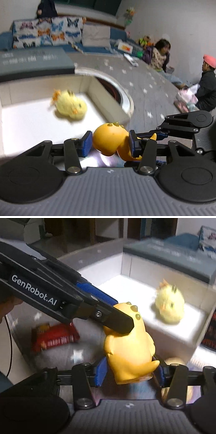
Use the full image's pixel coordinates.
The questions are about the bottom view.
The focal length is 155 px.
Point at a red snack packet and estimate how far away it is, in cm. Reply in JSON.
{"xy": [54, 338], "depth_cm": 23.8}
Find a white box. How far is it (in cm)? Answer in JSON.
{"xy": [171, 340], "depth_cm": 20.3}
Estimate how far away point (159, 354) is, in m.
0.236
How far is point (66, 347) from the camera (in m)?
0.252
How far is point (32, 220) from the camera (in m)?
2.798
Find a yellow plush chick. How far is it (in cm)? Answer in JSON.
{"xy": [168, 305], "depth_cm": 28.2}
